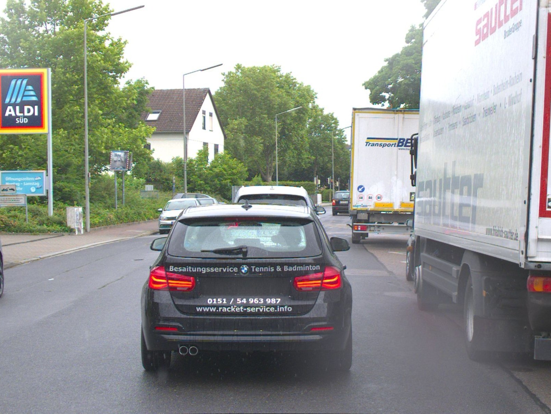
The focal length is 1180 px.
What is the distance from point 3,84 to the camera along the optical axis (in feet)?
181

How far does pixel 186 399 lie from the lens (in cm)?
898

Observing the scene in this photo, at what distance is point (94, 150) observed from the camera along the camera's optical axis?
179 feet

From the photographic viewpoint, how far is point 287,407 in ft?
28.4

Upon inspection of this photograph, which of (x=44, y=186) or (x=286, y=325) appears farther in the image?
(x=44, y=186)

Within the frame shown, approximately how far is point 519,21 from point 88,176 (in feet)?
148

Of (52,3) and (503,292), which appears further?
(52,3)

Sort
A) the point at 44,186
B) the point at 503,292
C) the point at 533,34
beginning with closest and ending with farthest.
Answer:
the point at 533,34 < the point at 503,292 < the point at 44,186

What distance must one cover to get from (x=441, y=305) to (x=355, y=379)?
614 cm

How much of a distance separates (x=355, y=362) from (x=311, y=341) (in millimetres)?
390

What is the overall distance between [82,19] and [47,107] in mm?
11925

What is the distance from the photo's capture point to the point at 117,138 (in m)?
55.9

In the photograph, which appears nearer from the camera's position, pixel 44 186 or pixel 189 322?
pixel 189 322

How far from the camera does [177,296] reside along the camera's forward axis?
9174 mm

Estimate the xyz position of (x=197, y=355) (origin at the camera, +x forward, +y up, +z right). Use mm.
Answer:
(9106, -1136, -598)

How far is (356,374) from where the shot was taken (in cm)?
980

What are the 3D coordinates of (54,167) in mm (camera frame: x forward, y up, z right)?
(44920, 1482, -8435)

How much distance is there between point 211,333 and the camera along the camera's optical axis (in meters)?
9.00

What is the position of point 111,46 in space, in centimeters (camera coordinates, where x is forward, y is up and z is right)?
(5678, 767, -790)

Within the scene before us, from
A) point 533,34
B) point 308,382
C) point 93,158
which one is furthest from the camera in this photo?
point 93,158

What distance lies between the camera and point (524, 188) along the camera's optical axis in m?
8.53

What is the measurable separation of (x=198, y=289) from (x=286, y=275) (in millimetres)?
686

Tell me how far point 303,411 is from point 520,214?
214 centimetres
